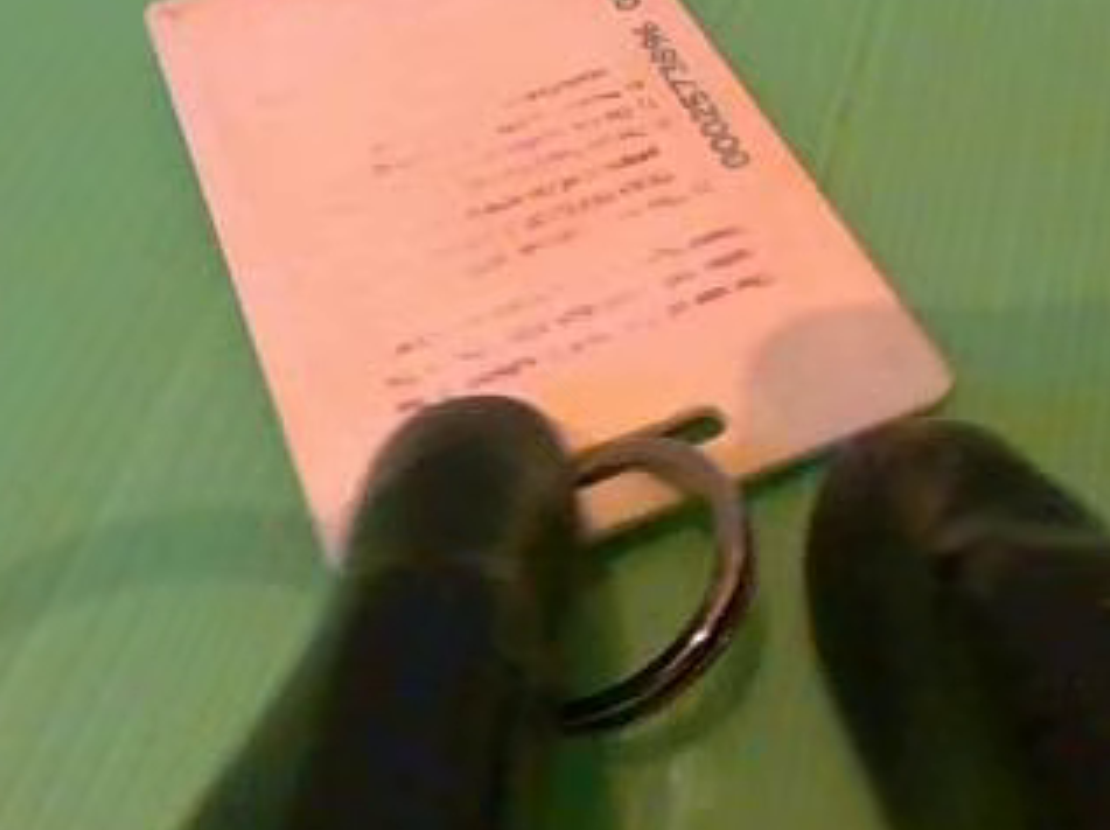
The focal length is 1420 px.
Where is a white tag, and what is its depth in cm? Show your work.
Location: (488, 169)
Edge pixels: (246, 307), (774, 131)
Size in pixels = sqrt((774 - 246)^2 + (307 - 131)^2) = 557 px
Physical size: about 5.1 cm
Depth = focal length * physical size / size in pixels = 1420 * 5.1 / 557 = 13.0 cm
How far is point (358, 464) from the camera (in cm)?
11.5
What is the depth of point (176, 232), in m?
0.142
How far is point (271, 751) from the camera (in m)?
0.075
